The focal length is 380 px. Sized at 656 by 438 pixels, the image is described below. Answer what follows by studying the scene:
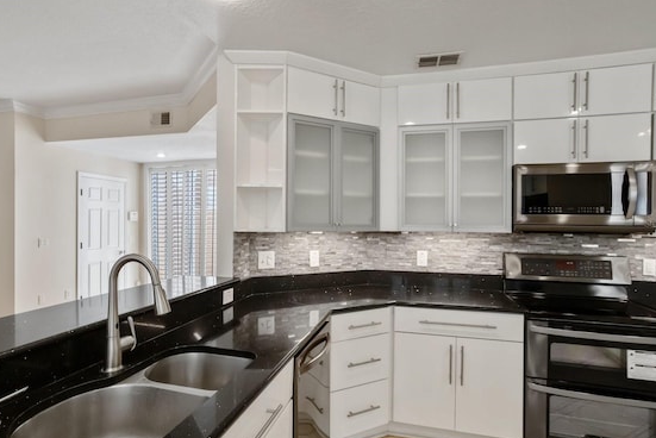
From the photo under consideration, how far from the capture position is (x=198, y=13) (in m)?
2.02

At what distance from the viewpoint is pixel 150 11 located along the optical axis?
229 cm

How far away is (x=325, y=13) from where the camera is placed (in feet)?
6.66

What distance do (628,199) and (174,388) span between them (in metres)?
2.75

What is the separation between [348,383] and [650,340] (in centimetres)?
165

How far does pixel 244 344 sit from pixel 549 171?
2241 mm

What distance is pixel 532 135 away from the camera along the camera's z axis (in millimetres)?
2683

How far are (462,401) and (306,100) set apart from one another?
7.25 feet

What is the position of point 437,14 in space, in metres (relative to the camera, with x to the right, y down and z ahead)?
(0.58, -1.09, 2.06)

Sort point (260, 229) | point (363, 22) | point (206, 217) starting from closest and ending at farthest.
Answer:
1. point (363, 22)
2. point (260, 229)
3. point (206, 217)

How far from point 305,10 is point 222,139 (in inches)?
38.2

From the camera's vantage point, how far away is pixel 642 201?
8.02ft

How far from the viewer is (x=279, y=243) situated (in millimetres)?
2766

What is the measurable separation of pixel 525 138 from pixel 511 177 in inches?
11.3

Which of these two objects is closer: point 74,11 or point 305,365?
point 305,365

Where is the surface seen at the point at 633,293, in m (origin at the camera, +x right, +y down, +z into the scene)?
(2.09, 0.51, 2.69)

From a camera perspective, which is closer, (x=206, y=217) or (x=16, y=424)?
(x=16, y=424)

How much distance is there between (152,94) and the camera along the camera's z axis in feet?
12.8

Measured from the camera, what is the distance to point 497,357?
2.35 m

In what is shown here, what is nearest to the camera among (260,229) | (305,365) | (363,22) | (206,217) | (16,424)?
(16,424)

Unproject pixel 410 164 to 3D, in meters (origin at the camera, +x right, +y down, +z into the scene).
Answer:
(0.62, -0.41, 2.91)

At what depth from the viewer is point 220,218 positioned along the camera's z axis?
8.28ft

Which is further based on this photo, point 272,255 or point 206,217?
point 206,217
